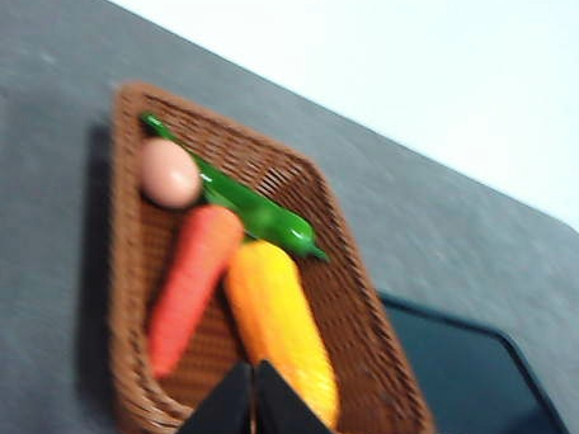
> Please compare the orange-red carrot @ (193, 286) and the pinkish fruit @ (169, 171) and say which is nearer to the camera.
The orange-red carrot is nearer the lens.
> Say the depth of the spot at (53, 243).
Roughly 14.4 in from the viewpoint.
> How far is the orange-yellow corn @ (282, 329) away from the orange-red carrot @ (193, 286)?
It comes to 2.3 in.
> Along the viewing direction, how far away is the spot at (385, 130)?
Its depth is about 36.8 in.
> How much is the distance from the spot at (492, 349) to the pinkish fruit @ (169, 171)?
My estimate is 15.3 in.
